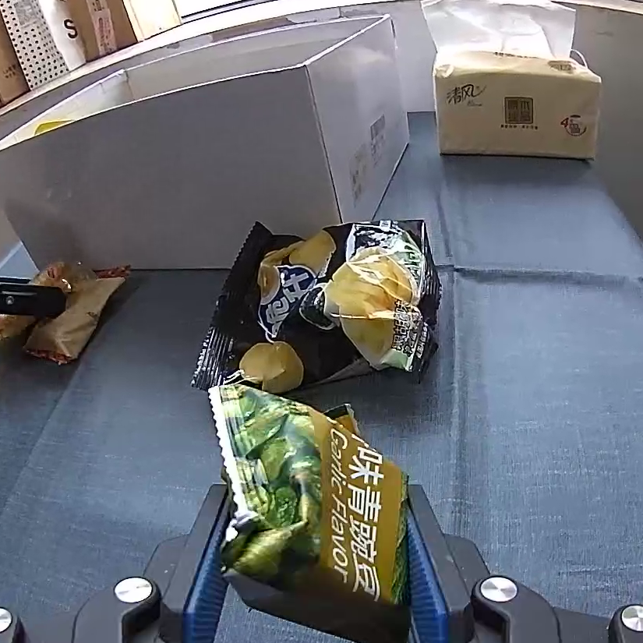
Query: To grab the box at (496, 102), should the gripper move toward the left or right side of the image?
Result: Right.
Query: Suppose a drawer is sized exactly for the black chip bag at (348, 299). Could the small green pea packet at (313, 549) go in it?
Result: Yes.
